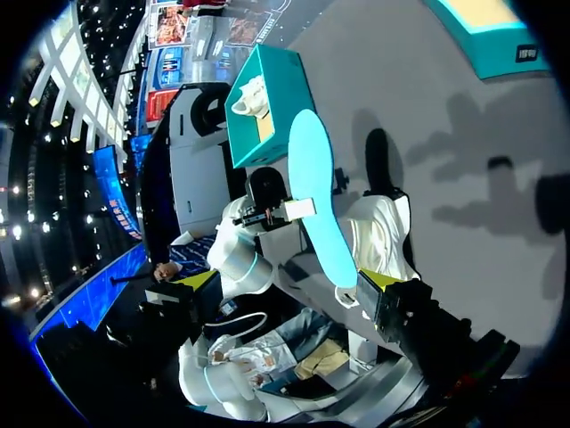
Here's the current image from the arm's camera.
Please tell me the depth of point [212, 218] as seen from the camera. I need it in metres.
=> Depth: 2.505 metres.
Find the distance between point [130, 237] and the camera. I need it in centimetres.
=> It's roughly 424.3 centimetres from the lens.
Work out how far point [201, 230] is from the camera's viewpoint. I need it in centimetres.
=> Close to 240.5 centimetres.
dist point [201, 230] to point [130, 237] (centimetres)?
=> The distance is about 417.0 centimetres.
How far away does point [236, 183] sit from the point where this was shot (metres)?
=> The depth is 2.721 metres.
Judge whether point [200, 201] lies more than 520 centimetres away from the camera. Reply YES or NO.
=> NO.
